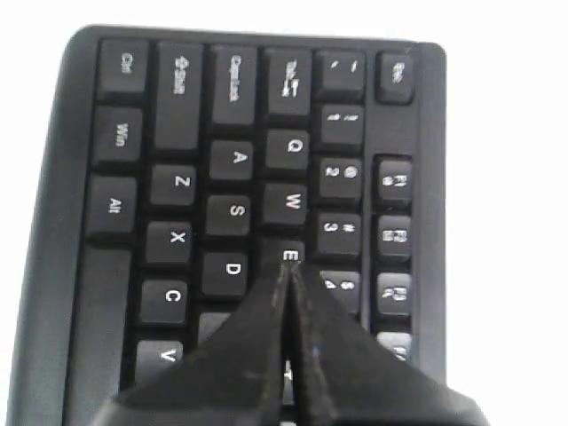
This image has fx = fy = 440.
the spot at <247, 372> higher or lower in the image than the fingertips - Lower.
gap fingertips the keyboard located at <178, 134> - 7.2 cm.
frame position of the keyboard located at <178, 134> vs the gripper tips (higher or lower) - Higher.
